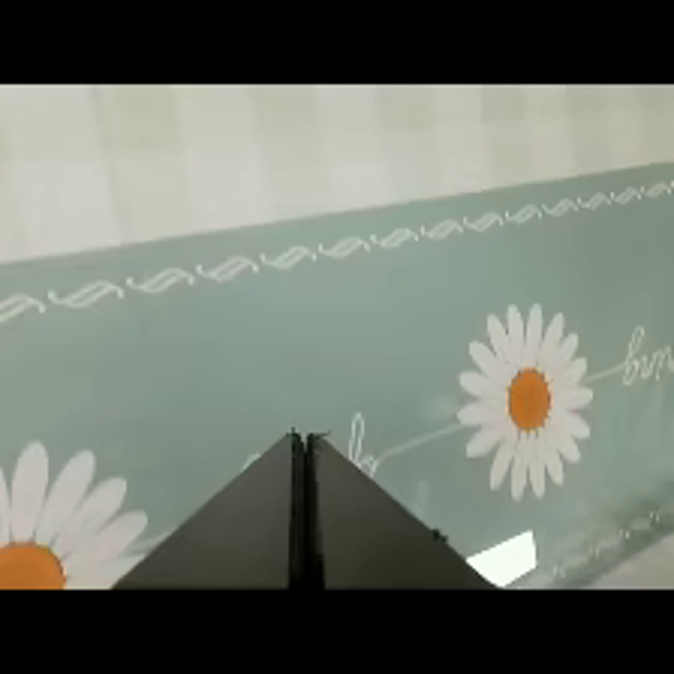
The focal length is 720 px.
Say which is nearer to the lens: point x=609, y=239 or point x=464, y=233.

point x=464, y=233

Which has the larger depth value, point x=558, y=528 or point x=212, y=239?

point x=558, y=528

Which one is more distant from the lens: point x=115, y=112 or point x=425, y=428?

point x=425, y=428

